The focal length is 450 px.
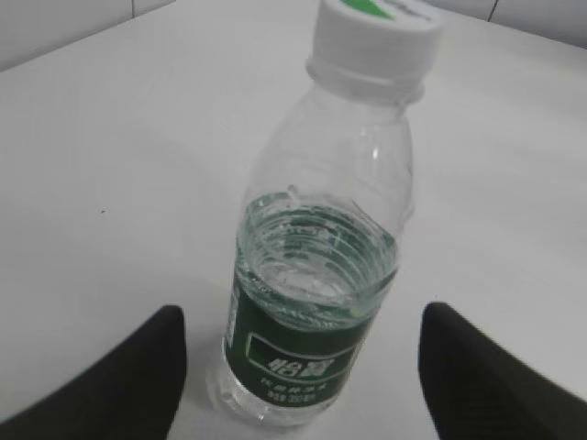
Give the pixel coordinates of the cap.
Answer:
[378, 34]

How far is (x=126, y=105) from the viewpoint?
1.257 ft

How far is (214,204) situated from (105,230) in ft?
0.230

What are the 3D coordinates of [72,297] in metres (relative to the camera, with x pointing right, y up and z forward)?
(-0.114, -0.048, 0.235)

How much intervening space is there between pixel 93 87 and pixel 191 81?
0.286ft

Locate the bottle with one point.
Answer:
[317, 275]

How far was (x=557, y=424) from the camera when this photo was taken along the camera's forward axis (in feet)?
0.224

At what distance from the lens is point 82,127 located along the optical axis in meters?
0.348

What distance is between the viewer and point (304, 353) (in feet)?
0.507

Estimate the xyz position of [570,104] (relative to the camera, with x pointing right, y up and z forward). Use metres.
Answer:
(0.330, 0.120, 0.544)

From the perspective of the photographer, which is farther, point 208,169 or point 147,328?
point 208,169

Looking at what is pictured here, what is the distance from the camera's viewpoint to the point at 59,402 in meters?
0.075

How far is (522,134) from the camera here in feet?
1.520

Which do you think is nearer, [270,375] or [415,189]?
[270,375]

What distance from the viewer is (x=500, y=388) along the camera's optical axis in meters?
0.079

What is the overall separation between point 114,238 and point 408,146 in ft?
0.860

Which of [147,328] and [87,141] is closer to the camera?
[147,328]

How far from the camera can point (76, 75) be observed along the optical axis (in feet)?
1.334

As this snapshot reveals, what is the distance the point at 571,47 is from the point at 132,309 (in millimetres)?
783
